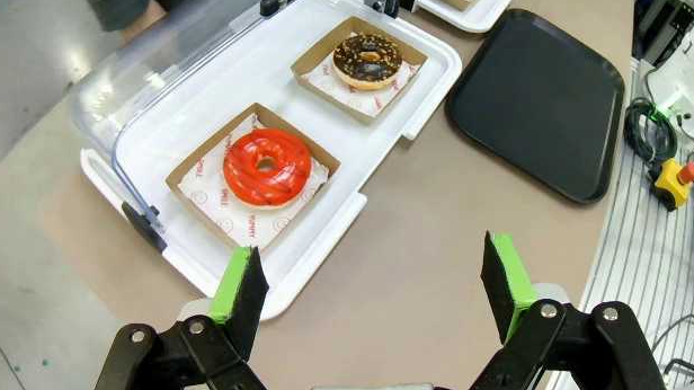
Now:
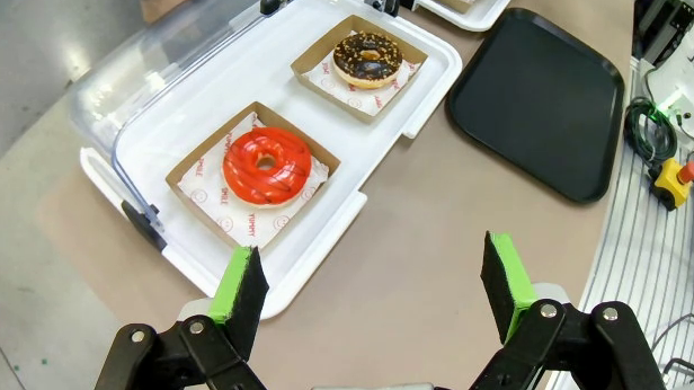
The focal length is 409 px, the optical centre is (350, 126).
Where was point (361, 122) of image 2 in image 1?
[360, 123]
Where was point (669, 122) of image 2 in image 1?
[669, 122]
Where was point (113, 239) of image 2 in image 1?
[113, 240]
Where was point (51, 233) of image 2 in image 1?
[51, 234]
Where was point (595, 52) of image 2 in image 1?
[595, 53]
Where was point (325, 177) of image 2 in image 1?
[324, 178]
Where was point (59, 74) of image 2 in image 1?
[59, 76]
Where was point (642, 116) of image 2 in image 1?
[642, 117]
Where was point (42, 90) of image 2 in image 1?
[42, 91]
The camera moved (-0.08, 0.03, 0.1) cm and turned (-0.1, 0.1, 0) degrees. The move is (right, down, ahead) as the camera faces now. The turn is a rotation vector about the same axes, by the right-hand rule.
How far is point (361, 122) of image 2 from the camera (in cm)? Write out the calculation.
In image 1: (360, 123)
Lens distortion: small
Without the rotation = (360, 123) rotated by (0.1, -0.1, 0) degrees = (359, 122)
Parallax in x = 359 - 361 = -2 px, too small to triangulate
Estimated depth: about 50.7 cm
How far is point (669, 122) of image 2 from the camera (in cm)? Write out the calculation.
In image 1: (669, 122)
Lens distortion: too large to triangulate
Estimated depth: about 77.1 cm
